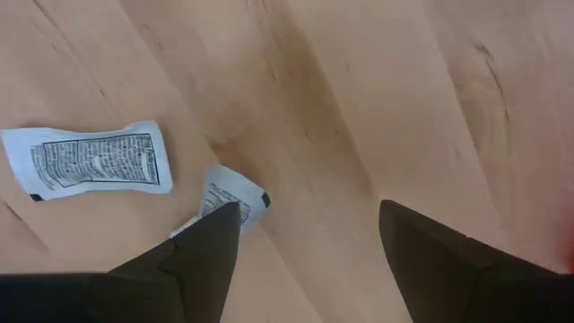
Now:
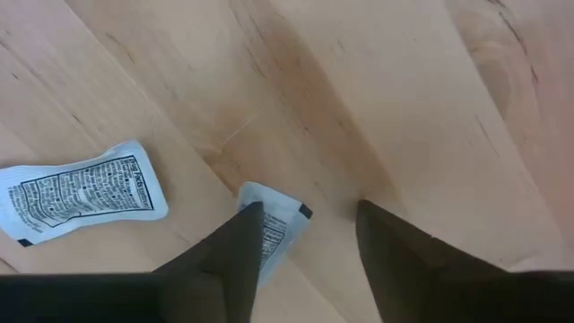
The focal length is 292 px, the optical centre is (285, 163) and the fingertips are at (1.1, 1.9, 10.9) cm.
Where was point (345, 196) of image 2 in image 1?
[331, 194]
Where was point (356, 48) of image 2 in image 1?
[358, 66]
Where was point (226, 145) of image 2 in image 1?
[231, 137]
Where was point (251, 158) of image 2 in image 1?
[252, 151]
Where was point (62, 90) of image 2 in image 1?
[94, 66]
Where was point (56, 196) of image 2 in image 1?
[73, 160]
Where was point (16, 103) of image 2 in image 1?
[51, 72]
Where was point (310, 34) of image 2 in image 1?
[320, 47]
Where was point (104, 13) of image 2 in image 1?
[145, 6]
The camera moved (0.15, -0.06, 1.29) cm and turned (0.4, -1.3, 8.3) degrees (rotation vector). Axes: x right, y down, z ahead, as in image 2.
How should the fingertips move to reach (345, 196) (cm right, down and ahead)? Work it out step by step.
In image 1: (331, 194)
Lens distortion: small
Without the rotation = (331, 194) rotated by (-0.4, 1.3, -8.3) degrees = (342, 189)
Shift in y = 189 - 196 = -7 px, too small to triangulate
Estimated depth: about 11.1 cm
Right of the camera = (x - centre x) * depth / focal length = (345 - 285) * 11.1 / 292 = 2.3 cm
Down from the camera = (y - centre y) * depth / focal length = (196 - 163) * 11.1 / 292 = 1.3 cm
From the fingertips = (right, down, depth) - fingertips = (2.3, 1.3, 11.1) - (1.1, 1.9, 10.9) = (1.2, -0.6, 0.2) cm
Is that point where the fingertips would close? yes
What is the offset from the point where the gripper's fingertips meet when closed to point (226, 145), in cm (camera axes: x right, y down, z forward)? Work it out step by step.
In image 1: (231, 137)
Lens distortion: small
Without the rotation = (231, 137) rotated by (-0.4, 1.3, -8.3) degrees = (235, 147)
Shift in x = 235 - 226 = 9 px, too small to triangulate
Estimated depth: about 10.4 cm
Right of the camera = (x - centre x) * depth / focal length = (226 - 285) * 10.4 / 292 = -2.1 cm
Down from the camera = (y - centre y) * depth / focal length = (145 - 163) * 10.4 / 292 = -0.6 cm
From the fingertips = (right, down, depth) - fingertips = (-2.1, -0.6, 10.4) - (1.1, 1.9, 10.9) = (-3.2, -2.5, -0.5) cm
Is that point where the fingertips would close? no
